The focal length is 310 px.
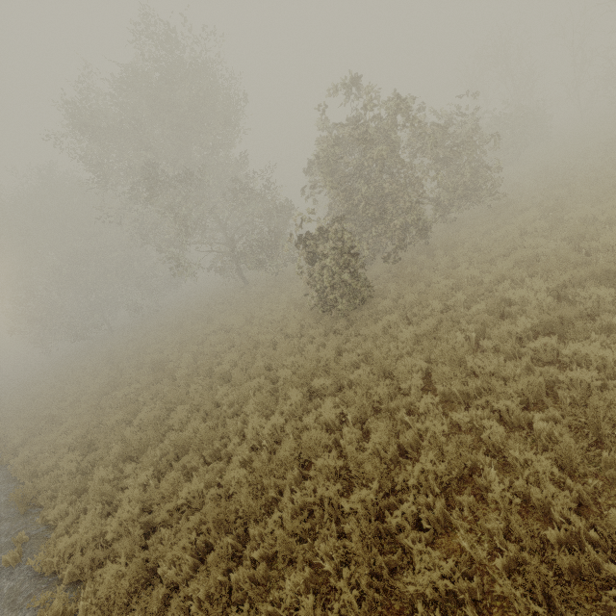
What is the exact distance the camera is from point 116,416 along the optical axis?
37.6ft

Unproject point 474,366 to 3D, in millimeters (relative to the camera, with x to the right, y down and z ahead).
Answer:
(3255, 1142, 6039)

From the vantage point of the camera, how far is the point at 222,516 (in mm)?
5887

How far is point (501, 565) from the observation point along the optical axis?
11.5 feet

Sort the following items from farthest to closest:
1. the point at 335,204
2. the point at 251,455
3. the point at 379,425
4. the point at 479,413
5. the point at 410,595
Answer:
the point at 335,204 → the point at 251,455 → the point at 379,425 → the point at 479,413 → the point at 410,595

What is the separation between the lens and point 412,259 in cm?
1423

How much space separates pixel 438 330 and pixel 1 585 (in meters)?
10.8

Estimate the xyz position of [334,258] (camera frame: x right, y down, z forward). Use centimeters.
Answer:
(84, -157, 975)

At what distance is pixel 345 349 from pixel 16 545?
9.19 meters

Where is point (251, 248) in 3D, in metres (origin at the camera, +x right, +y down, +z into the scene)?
(-3.83, -4.02, 20.94)

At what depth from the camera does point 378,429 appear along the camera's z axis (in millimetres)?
5621

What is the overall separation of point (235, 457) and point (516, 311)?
24.7ft

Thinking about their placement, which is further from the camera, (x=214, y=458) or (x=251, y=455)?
(x=214, y=458)

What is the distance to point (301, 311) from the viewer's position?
1432 centimetres

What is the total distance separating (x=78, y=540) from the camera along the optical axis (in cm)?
617

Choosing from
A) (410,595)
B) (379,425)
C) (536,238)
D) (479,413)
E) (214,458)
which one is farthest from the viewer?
(536,238)

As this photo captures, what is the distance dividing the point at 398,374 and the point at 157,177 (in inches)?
653

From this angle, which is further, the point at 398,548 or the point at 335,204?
the point at 335,204

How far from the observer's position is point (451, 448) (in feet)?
15.1

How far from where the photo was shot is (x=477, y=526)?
13.4ft

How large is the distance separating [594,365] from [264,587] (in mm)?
6147

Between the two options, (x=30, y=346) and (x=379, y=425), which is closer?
(x=379, y=425)
